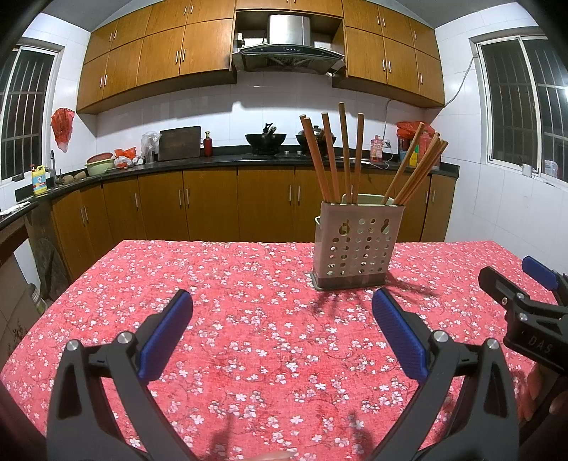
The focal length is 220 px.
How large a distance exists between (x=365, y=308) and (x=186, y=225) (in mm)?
1414

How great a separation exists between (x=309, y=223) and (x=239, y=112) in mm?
1154

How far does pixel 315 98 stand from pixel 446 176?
1373mm

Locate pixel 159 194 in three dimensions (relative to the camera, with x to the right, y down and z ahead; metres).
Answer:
(-0.863, -0.254, 1.332)

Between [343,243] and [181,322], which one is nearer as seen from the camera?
[181,322]

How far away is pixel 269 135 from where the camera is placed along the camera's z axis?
1418 millimetres

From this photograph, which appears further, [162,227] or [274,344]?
[162,227]

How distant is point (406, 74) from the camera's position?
1.316 meters

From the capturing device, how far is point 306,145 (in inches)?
62.09

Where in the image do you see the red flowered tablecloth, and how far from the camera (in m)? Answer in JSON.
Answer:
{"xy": [249, 319], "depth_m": 0.269}

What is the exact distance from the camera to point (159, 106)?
1567mm

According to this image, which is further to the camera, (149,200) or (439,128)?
(439,128)

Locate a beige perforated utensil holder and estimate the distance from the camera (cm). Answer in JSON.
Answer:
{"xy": [358, 245], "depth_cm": 30.7}

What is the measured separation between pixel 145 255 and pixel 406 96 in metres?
2.294

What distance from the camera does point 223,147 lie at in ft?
5.815

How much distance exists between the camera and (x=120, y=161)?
1.528 meters

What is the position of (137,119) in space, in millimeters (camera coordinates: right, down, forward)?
(-1422, -1095, 1572)

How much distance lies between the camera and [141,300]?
0.900 ft

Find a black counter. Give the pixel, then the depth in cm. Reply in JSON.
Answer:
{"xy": [178, 167], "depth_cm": 128.9}

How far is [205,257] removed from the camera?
0.416m
